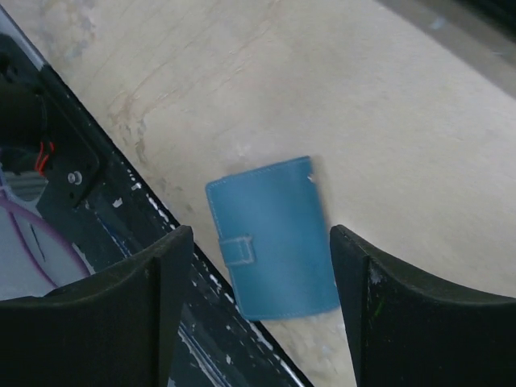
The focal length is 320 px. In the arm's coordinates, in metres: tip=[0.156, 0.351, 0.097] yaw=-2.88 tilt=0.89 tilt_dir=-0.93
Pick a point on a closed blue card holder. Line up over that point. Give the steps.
Closed blue card holder: at (274, 242)
Where the gripper would land: (302, 214)
Error right in the image ≈ -0.017 m
Error up in the image ≈ -0.019 m
Image right, in the arm's axes = (cos(yaw), sin(yaw)) = (cos(-2.88), sin(-2.88)) = (-0.966, -0.259)
Image up, in the arm's axes = (-sin(yaw), cos(yaw)) = (0.259, -0.966)
Move = error right * image right + error up * image up = -0.017 * (-0.966, -0.259) + (-0.019) * (0.259, -0.966) = (0.012, 0.023) m
Goal = tip + move = (0.156, 0.351) + (0.012, 0.023) = (0.168, 0.374) m
Length of the move = sqrt(0.012^2 + 0.023^2) = 0.026 m
Lined up already (within 0.02 m)? 0.026 >= 0.02, so no
